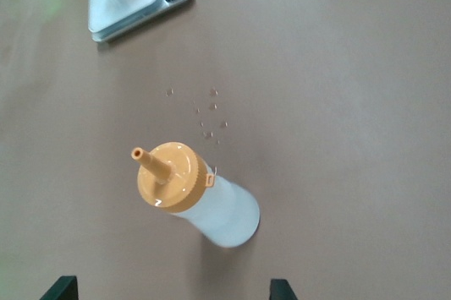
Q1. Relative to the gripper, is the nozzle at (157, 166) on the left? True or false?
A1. true

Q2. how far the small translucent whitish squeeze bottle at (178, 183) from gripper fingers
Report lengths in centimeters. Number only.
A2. 8.9

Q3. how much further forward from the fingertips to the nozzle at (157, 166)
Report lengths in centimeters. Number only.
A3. 7.4

